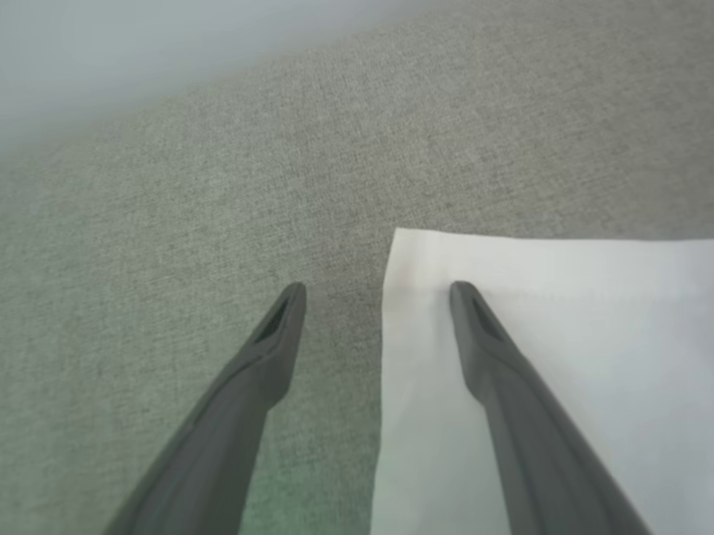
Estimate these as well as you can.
Which is more close to camera, pixel x=104, y=235 or pixel x=363, y=423?
Pixel x=363, y=423
What's the distance from my viewpoint to pixel x=133, y=73? No need to be exact.
29cm
Range to pixel x=169, y=190? No need to be exact.
13cm
